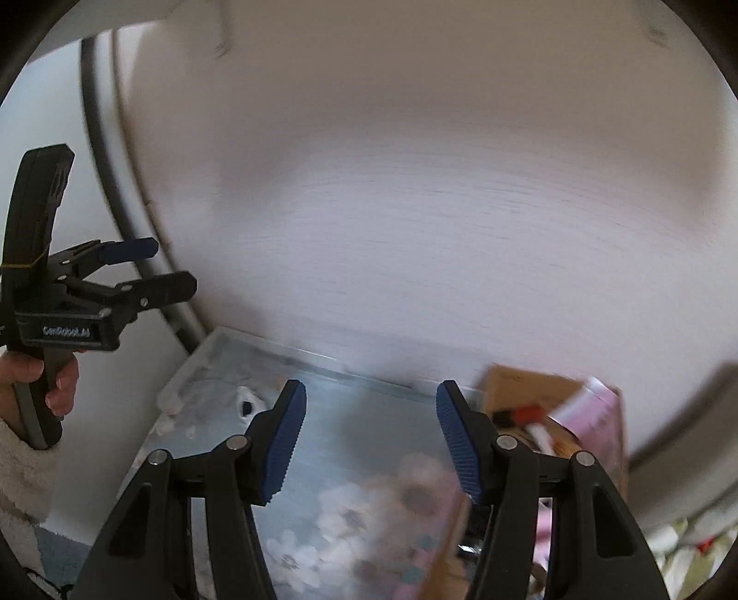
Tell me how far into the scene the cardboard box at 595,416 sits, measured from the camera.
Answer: 25.3 centimetres.
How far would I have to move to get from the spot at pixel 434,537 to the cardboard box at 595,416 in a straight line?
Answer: 23.5 centimetres.
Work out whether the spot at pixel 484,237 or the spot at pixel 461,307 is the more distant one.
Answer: The spot at pixel 461,307.
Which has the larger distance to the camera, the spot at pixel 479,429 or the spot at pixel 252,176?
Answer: The spot at pixel 252,176.
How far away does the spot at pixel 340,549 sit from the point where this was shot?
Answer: 21.5 centimetres.
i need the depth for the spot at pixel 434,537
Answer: 21.7 centimetres.
